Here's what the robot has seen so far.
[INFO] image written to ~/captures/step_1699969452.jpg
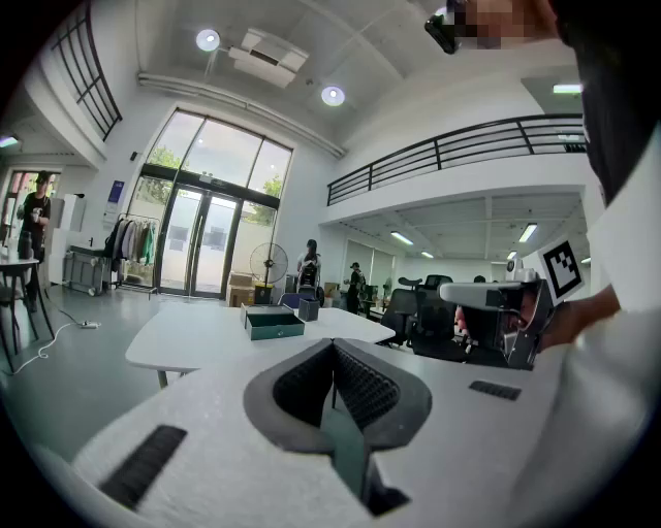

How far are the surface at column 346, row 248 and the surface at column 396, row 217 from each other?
roughly 2.20 meters

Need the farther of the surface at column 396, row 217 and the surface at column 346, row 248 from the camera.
It's the surface at column 346, row 248.

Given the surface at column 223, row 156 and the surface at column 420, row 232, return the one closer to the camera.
It looks like the surface at column 223, row 156 is nearer.

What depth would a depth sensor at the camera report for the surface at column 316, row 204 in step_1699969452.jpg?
Roughly 4.55 meters.

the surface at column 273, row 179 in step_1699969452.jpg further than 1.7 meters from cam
yes

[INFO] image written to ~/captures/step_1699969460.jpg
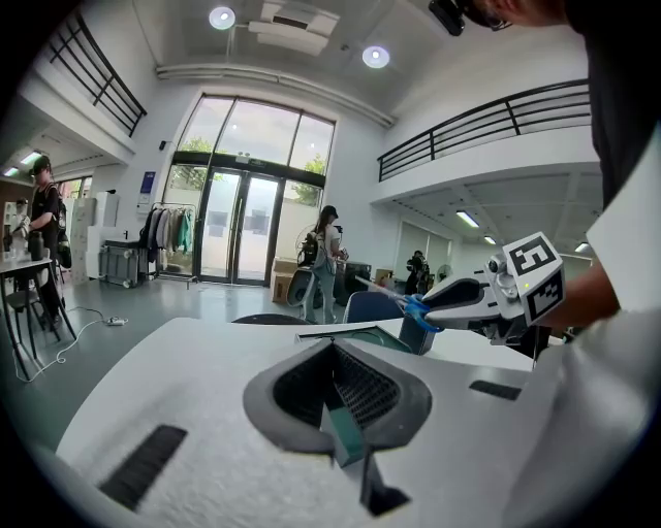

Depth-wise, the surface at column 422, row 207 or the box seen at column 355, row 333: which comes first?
That's the box seen at column 355, row 333.

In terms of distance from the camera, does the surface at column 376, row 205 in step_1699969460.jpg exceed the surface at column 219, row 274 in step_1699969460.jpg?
yes

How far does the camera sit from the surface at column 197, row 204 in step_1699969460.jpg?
It's about 2.56 meters away.

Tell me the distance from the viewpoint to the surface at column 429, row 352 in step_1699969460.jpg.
0.43 meters.

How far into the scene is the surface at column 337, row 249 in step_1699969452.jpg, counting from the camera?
5.10 meters, roughly.

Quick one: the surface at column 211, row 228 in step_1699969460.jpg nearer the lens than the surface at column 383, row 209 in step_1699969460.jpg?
yes

